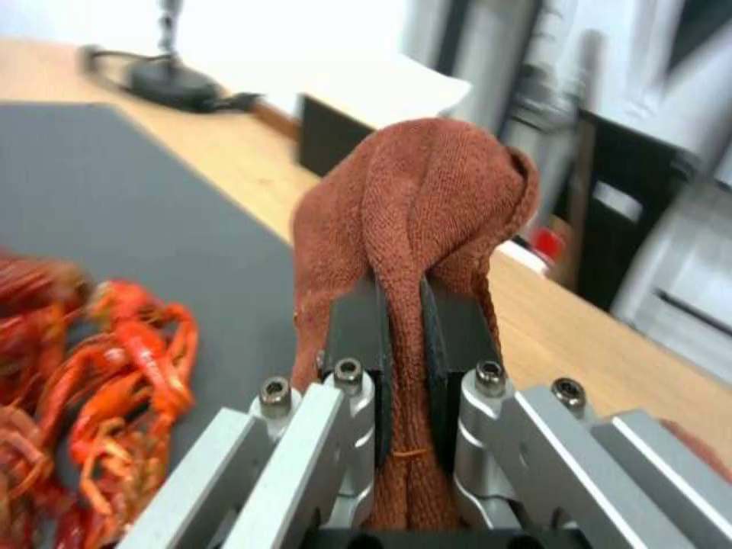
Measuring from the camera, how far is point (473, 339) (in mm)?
100

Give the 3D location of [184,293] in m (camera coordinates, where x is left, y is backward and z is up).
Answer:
(0.140, -0.284, -0.010)

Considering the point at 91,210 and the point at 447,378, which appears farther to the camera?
the point at 91,210

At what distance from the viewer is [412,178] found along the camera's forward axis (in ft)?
0.46

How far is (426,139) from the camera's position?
0.14 m

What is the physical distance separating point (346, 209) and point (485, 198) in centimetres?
5.1

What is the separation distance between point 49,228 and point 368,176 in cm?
29.7

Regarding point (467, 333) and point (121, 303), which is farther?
point (121, 303)

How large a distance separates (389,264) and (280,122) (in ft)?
1.83

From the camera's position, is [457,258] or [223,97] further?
[223,97]

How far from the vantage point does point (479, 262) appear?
13.0cm

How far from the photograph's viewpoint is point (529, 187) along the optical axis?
13.4 cm

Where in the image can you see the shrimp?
(107, 380)

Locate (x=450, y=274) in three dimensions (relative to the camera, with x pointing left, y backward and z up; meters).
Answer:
(-0.029, -0.128, 0.000)

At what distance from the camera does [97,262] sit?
0.924 feet

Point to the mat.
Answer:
[114, 182]

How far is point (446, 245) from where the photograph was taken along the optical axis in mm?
127

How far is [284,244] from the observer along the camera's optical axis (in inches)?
14.84
